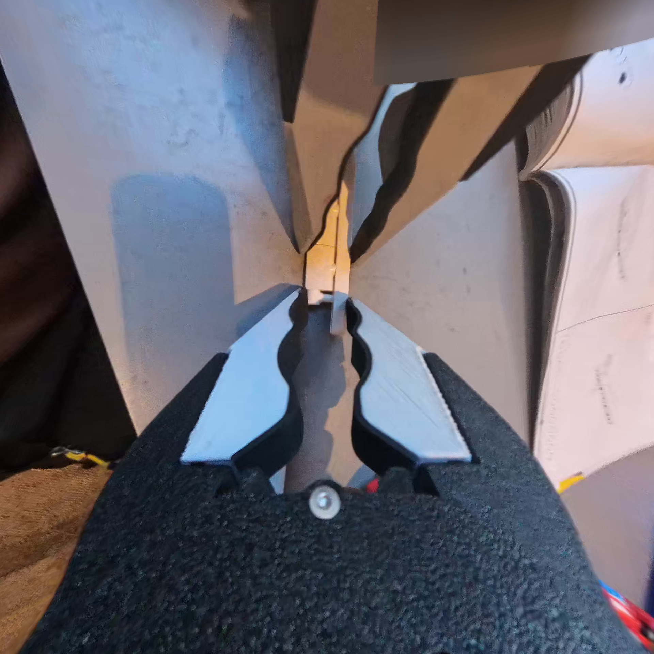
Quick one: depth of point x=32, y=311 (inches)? 6.1
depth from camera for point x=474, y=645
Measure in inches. 1.4
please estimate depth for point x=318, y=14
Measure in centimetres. 7.0
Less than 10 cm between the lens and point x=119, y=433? No.
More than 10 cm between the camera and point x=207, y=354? Yes.
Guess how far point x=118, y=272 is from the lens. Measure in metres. 0.124
